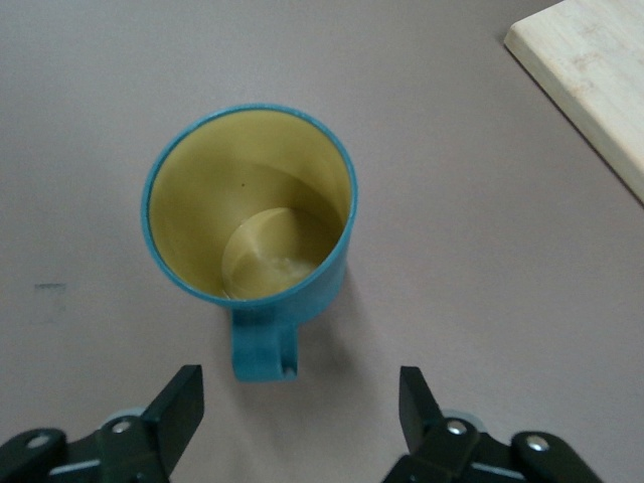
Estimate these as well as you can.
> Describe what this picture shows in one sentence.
A blue mug with a yellowish inside stands on a plain grey surface, with two black gripper fingers at the bottom edge and the corner of a pale board at the top right.
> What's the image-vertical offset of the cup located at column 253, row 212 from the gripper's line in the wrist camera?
up 3.0 in
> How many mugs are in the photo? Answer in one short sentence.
There is one mug.
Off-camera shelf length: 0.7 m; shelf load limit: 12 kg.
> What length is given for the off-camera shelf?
0.7 m
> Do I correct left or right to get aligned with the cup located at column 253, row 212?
left
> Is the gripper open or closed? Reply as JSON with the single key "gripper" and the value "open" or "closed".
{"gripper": "open"}
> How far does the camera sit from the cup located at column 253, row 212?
9.4 in
